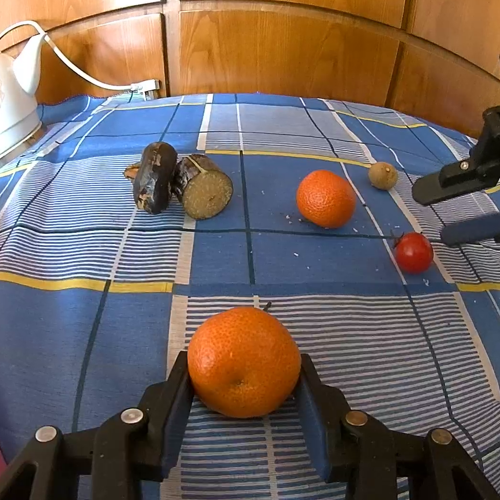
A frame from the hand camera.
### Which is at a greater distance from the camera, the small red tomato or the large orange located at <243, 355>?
The small red tomato

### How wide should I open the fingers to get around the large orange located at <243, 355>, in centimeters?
Around 3.8 cm

